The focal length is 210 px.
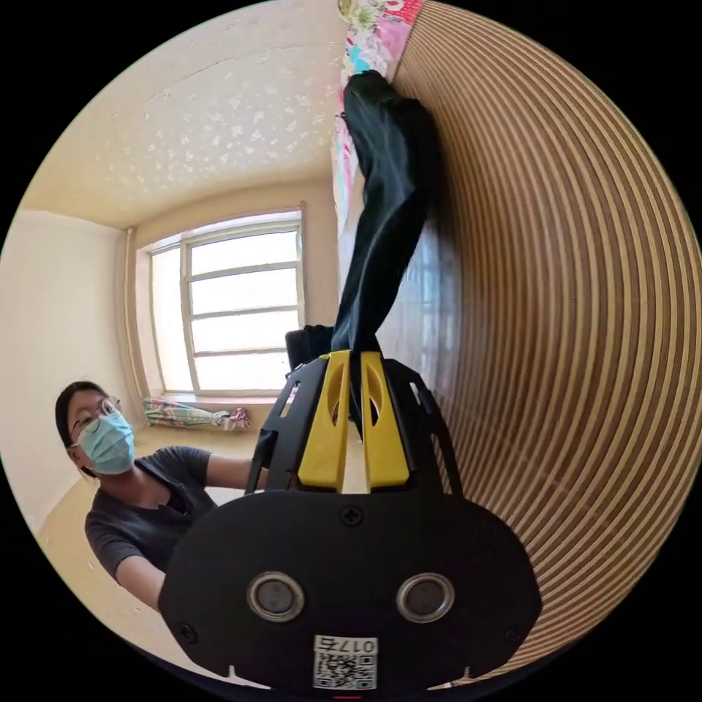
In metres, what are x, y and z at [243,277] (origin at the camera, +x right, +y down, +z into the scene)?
(-1.082, -0.833, 1.879)

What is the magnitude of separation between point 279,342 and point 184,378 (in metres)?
1.370

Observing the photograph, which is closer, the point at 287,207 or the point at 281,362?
the point at 287,207

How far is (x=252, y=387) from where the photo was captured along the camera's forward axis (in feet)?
7.070

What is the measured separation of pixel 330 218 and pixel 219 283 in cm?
133.2

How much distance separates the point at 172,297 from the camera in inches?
71.42

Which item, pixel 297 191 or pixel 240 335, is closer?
pixel 297 191

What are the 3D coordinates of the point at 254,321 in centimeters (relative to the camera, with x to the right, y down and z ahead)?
(-96.2, -38.0, 199.0)

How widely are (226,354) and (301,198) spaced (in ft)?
5.719

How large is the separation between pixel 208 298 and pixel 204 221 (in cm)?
82.5

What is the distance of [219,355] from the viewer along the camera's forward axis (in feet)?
6.643

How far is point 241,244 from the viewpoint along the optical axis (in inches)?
70.99

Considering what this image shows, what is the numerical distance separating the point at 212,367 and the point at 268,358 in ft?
2.329

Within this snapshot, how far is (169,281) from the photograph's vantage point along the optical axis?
1.762 m

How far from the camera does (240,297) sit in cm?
192.4

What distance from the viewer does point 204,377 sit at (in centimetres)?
207.3

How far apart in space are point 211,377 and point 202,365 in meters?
0.185

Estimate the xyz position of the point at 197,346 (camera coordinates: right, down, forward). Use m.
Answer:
(-1.718, -0.135, 1.981)

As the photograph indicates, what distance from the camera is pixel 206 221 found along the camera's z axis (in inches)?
57.68

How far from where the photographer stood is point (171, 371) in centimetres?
202.8
